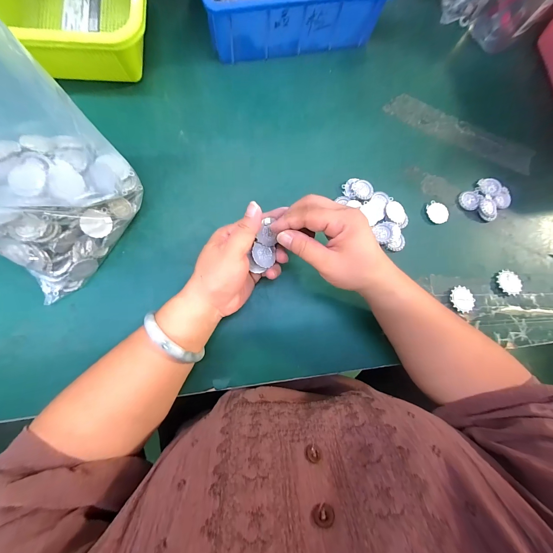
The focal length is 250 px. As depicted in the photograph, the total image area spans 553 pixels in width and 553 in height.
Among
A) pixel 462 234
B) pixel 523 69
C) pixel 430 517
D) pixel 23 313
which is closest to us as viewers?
pixel 430 517

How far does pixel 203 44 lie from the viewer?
34.2 centimetres

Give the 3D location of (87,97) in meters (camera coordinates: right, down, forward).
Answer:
(-0.231, -0.218, 0.307)

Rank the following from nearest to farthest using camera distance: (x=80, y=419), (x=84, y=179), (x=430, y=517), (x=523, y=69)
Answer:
(x=430, y=517) < (x=80, y=419) < (x=84, y=179) < (x=523, y=69)

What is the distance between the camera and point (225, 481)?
0.170 metres

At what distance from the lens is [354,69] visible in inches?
14.51

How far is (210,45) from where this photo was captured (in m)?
0.342

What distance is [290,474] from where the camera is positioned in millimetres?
179

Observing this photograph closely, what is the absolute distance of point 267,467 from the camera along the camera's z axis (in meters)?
0.180

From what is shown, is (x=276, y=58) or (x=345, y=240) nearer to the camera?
(x=345, y=240)

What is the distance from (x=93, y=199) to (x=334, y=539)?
315mm

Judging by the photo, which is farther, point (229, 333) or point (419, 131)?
point (419, 131)

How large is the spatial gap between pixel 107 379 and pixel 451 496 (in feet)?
0.886

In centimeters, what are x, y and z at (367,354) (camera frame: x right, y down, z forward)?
(10.9, 9.3, 30.2)

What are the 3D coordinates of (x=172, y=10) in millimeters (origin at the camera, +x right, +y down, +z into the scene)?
(-140, -358, 339)

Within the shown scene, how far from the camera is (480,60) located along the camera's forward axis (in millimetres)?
396

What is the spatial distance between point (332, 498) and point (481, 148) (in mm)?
473

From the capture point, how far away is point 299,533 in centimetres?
15.3

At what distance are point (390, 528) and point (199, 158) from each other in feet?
1.261

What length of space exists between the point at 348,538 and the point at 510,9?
659mm

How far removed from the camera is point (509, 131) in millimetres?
369

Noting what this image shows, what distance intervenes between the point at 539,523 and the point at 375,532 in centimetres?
9.5

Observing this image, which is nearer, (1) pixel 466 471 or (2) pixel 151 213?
(1) pixel 466 471
